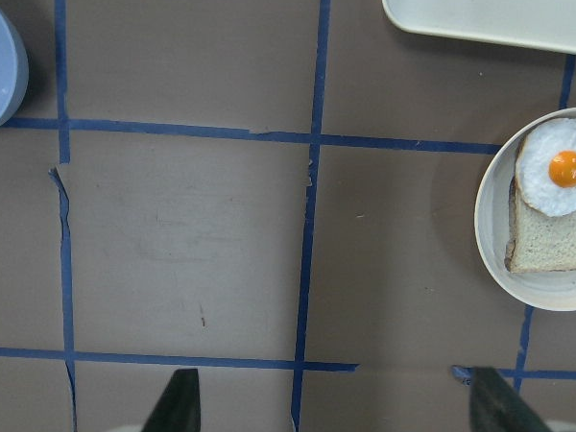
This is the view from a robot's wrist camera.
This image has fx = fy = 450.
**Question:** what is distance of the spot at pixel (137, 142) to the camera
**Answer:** 43.1 cm or so.

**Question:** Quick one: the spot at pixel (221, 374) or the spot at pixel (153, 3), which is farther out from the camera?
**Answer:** I think the spot at pixel (221, 374).

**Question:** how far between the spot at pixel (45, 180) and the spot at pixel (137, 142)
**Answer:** I get 9.8 cm.

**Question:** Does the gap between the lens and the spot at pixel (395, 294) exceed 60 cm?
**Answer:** no

